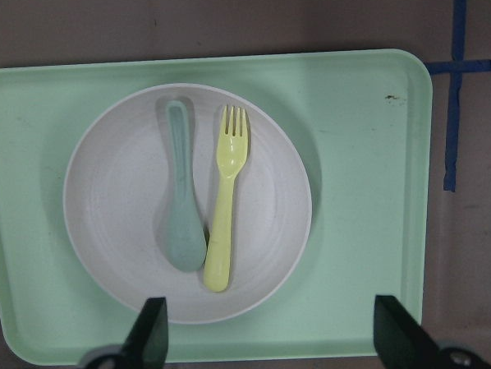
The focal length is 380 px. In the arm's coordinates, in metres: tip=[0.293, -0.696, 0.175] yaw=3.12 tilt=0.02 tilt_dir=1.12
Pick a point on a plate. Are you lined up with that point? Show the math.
Plate: at (117, 186)
Where the gripper would land: (258, 216)
Offset right in the image ≈ -0.118 m
Offset up in the image ≈ 0.029 m
Image right, in the arm's axes = (cos(yaw), sin(yaw)) = (cos(3.12), sin(3.12)) = (-1.000, 0.022)
Image up, in the arm's axes = (-sin(yaw), cos(yaw)) = (-0.022, -1.000)
Move = offset right × image right + offset up × image up = -0.118 × (-1.000, 0.022) + 0.029 × (-0.022, -1.000) = (0.117, -0.032) m
Target = tip + move = (0.293, -0.696) + (0.117, -0.032) = (0.410, -0.728) m
Distance to move = √(0.117² + (-0.032)²) = 0.121 m
Lined up (within 0.02 m)? 0.121 ≥ 0.02, so no
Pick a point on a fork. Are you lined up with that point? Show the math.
Fork: at (232, 143)
Where the gripper would land: (258, 216)
Offset right in the image ≈ -0.019 m
Offset up in the image ≈ 0.064 m
Image right, in the arm's axes = (cos(yaw), sin(yaw)) = (cos(3.12), sin(3.12)) = (-1.000, 0.022)
Image up, in the arm's axes = (-sin(yaw), cos(yaw)) = (-0.022, -1.000)
Move = offset right × image right + offset up × image up = -0.019 × (-1.000, 0.022) + 0.064 × (-0.022, -1.000) = (0.018, -0.064) m
Target = tip + move = (0.293, -0.696) + (0.018, -0.064) = (0.311, -0.760) m
Distance to move = √(0.018² + (-0.064)²) = 0.066 m
Lined up (within 0.02 m)? 0.066 ≥ 0.02, so no
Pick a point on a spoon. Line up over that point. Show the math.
Spoon: at (186, 242)
Where the gripper would land: (258, 216)
Offset right in the image ≈ -0.062 m
Offset up in the image ≈ -0.020 m
Image right, in the arm's axes = (cos(yaw), sin(yaw)) = (cos(3.12), sin(3.12)) = (-1.000, 0.022)
Image up, in the arm's axes = (-sin(yaw), cos(yaw)) = (-0.022, -1.000)
Move = offset right × image right + offset up × image up = -0.062 × (-1.000, 0.022) + (-0.020) × (-0.022, -1.000) = (0.062, 0.019) m
Target = tip + move = (0.293, -0.696) + (0.062, 0.019) = (0.355, -0.677) m
Distance to move = √(0.062² + 0.019²) = 0.065 m
Already lined up (within 0.02 m)? 0.065 ≥ 0.02, so no
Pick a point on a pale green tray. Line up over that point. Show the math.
Pale green tray: at (352, 109)
Where the gripper would land: (258, 216)
Offset right in the image ≈ 0.079 m
Offset up in the image ≈ 0.088 m
Image right, in the arm's axes = (cos(yaw), sin(yaw)) = (cos(3.12), sin(3.12)) = (-1.000, 0.022)
Image up, in the arm's axes = (-sin(yaw), cos(yaw)) = (-0.022, -1.000)
Move = offset right × image right + offset up × image up = 0.079 × (-1.000, 0.022) + 0.088 × (-0.022, -1.000) = (-0.081, -0.086) m
Target = tip + move = (0.293, -0.696) + (-0.081, -0.086) = (0.212, -0.782) m
Distance to move = √((-0.081)² + (-0.086)²) = 0.118 m
Already lined up (within 0.02 m)? 0.118 ≥ 0.02, so no
